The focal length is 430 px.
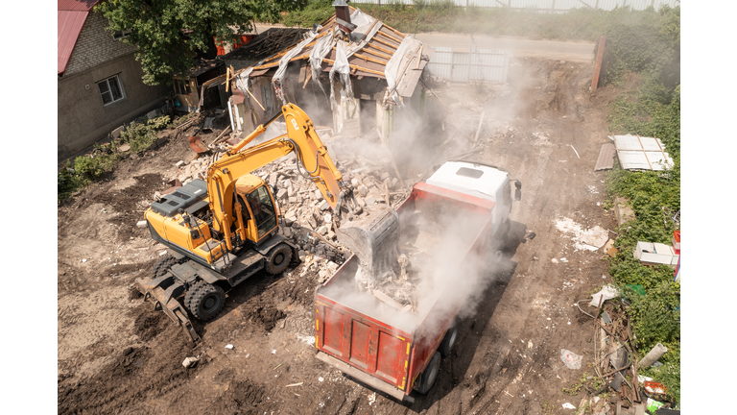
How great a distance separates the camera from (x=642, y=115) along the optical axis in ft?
58.3

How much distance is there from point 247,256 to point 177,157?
9100mm

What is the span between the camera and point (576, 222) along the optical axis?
13016 millimetres

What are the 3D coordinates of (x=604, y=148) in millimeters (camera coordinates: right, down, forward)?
(8973, -2248, 16219)

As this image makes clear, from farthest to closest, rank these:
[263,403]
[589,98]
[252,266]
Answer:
[589,98], [252,266], [263,403]

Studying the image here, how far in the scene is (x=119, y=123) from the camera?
65.8 ft

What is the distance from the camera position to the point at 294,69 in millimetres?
17172

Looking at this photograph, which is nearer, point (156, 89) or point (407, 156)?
point (407, 156)

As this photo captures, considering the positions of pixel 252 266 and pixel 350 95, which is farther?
pixel 350 95

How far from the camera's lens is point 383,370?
24.5ft

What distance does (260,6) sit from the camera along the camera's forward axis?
61.3 ft

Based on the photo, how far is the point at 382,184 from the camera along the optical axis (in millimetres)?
13781

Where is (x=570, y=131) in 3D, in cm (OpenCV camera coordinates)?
(861, -325, 1816)

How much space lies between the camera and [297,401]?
8156 millimetres

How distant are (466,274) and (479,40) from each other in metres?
22.1

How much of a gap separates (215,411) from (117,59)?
17.9 meters

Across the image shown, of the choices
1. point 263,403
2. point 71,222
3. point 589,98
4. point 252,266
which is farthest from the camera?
point 589,98

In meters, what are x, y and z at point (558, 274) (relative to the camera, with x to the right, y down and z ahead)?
(4.99, 1.75, 11.15)

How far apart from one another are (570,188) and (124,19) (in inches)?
714

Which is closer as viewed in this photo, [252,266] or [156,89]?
[252,266]

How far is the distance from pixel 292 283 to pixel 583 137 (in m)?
13.6

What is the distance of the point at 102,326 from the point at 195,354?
8.77 ft

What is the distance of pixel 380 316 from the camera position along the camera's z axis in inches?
318
